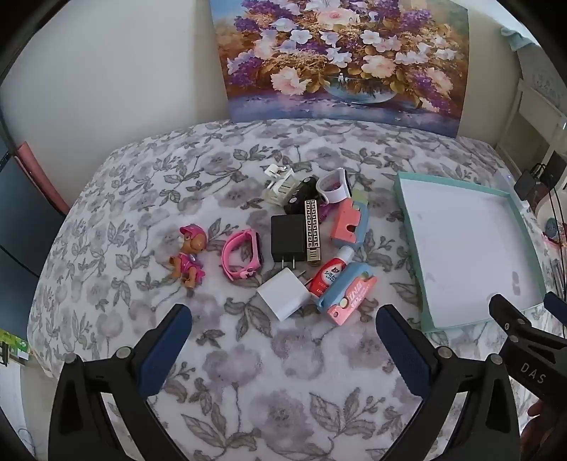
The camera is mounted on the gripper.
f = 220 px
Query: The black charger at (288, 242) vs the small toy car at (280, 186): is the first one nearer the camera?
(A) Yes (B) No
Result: A
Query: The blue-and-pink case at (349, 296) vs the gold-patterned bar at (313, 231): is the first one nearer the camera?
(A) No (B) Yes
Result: B
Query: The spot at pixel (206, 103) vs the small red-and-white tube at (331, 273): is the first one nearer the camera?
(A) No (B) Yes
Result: A
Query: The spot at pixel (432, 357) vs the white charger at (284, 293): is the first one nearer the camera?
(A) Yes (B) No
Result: A
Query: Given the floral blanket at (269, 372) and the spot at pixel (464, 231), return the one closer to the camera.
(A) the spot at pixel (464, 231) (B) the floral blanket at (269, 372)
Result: B
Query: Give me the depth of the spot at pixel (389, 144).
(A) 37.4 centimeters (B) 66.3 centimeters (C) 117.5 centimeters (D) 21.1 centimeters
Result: A
